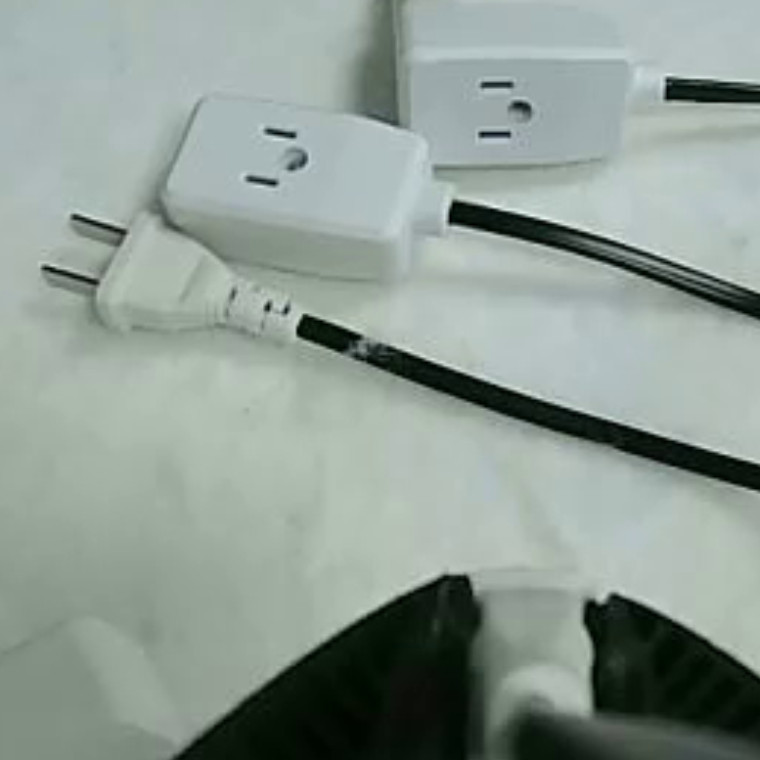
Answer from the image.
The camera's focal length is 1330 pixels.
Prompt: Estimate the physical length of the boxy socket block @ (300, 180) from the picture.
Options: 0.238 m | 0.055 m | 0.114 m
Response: 0.055 m

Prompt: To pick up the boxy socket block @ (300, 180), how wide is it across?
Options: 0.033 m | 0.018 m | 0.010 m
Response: 0.033 m

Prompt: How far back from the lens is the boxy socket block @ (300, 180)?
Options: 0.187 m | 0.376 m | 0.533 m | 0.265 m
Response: 0.265 m

